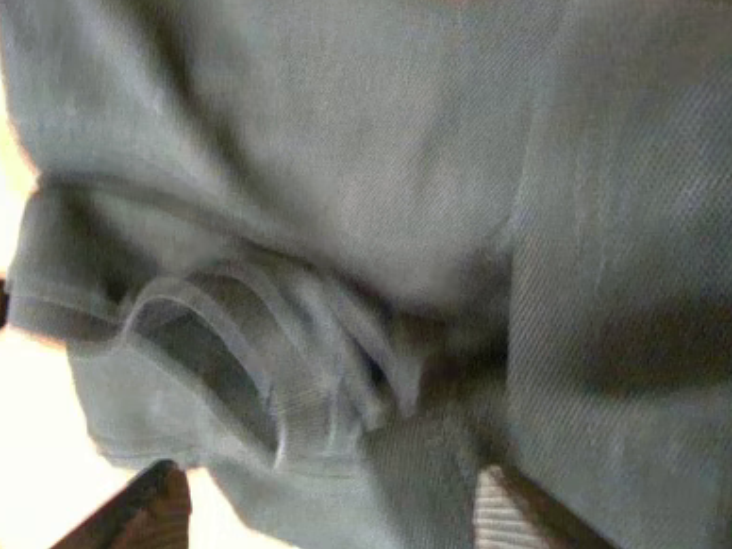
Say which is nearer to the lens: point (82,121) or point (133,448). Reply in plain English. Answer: It's point (82,121).
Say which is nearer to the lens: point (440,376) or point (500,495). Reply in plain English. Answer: It's point (500,495).
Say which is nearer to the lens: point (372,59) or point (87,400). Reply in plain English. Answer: It's point (372,59).
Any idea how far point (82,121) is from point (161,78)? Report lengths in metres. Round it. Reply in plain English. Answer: About 0.03 meters, straight-line.
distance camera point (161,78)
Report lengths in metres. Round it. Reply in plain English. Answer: 0.17 meters from the camera.
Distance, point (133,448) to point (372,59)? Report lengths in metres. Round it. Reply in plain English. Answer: My estimate is 0.19 meters.
